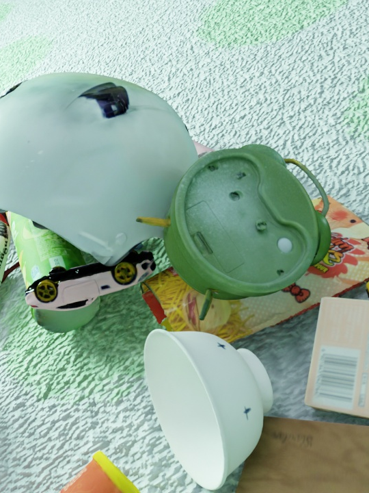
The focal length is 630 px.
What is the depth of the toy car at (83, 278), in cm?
56.3
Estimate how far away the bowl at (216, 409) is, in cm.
46.0
